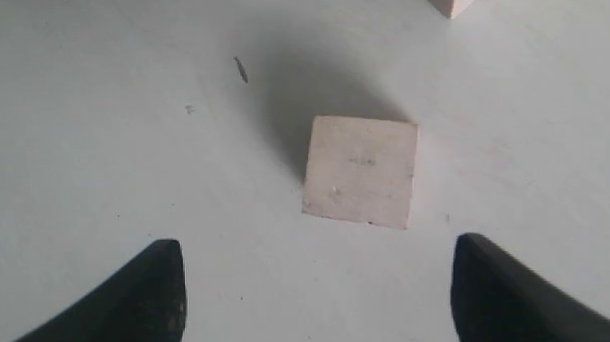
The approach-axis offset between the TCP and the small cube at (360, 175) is 2.5 in.
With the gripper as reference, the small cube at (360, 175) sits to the right.
